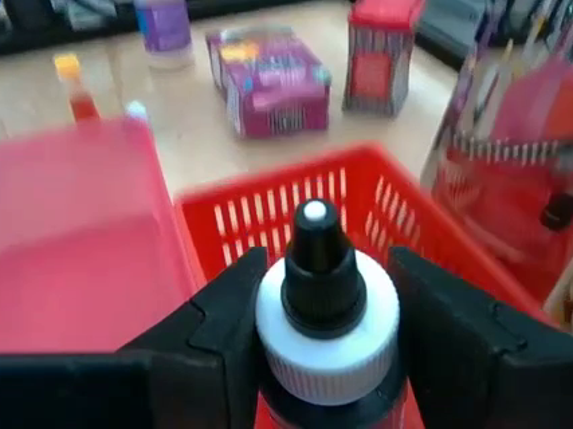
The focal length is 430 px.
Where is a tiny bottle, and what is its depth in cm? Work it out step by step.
Pixel: (163, 28)
Edge pixels: (137, 12), (184, 2)
Apparent size = √((184 - 137)² + (12 - 2)²) = 48 px
Actual size ≈ 4.3 cm
Depth = focal length × actual size / apparent size = 430 × 4.3 / 48 = 38.5 cm
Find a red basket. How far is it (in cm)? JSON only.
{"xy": [236, 213], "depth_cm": 21.7}
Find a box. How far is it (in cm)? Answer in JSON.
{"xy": [273, 79], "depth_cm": 31.2}
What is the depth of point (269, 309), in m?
0.082
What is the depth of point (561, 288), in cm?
16.1
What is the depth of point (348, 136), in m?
0.335
